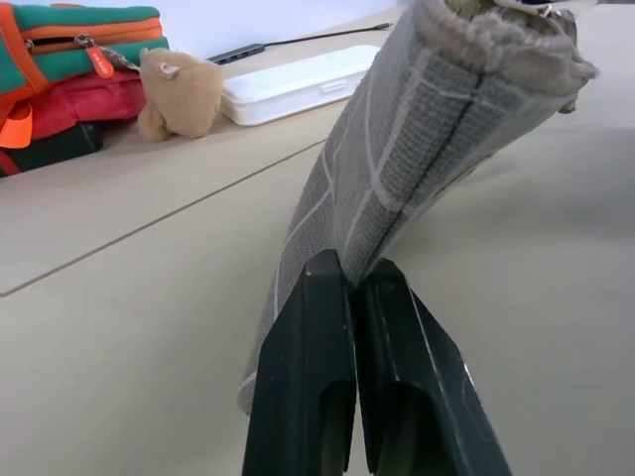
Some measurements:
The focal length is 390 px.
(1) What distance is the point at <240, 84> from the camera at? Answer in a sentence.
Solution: Looking through the camera, the point at <240, 84> is about 0.380 metres away.
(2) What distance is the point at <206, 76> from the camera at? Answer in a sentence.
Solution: Looking through the camera, the point at <206, 76> is about 0.330 metres away.
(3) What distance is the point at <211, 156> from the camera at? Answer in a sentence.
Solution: Looking through the camera, the point at <211, 156> is about 0.317 metres away.
